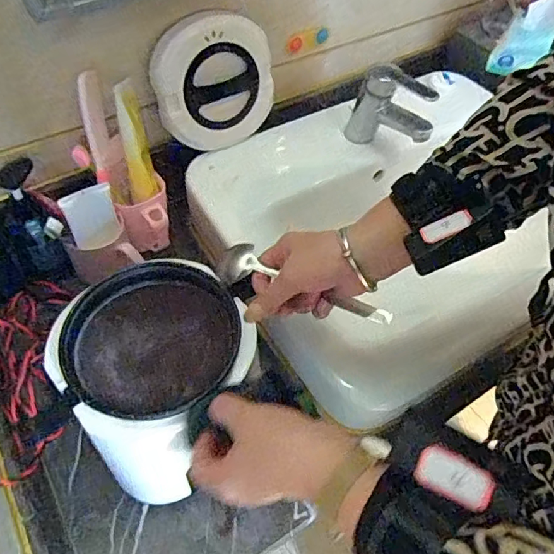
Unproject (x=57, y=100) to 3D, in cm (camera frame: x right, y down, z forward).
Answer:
(-26.6, -21.3, 59.4)

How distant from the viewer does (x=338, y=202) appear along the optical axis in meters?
0.722

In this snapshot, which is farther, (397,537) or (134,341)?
(134,341)

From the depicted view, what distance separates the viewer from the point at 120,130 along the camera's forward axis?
62.5 centimetres

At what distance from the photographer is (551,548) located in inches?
9.47

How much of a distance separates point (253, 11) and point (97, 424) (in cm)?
53.8

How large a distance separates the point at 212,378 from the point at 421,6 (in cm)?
73.6

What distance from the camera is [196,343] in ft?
1.445

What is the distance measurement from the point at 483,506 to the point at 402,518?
0.044m

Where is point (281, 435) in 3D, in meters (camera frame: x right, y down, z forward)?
(0.003, 0.108, 0.336)

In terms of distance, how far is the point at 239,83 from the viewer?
0.659m

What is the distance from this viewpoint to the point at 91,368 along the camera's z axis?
16.59 inches

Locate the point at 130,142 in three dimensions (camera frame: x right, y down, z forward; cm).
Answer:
(-19.0, -17.4, 63.7)

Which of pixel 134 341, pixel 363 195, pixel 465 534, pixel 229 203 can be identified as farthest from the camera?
pixel 363 195

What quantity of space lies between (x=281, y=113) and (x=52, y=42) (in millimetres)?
364

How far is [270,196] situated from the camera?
66.9 centimetres

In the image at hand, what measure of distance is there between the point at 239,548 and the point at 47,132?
53.2 centimetres

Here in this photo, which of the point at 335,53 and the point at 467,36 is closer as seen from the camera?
the point at 335,53

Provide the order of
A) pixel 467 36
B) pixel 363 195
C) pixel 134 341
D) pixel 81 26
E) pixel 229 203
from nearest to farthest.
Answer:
pixel 134 341 < pixel 81 26 < pixel 229 203 < pixel 363 195 < pixel 467 36

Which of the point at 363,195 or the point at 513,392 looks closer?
the point at 513,392

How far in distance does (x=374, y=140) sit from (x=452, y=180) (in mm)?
370

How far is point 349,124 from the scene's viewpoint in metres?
0.730

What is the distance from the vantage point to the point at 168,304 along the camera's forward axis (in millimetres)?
467
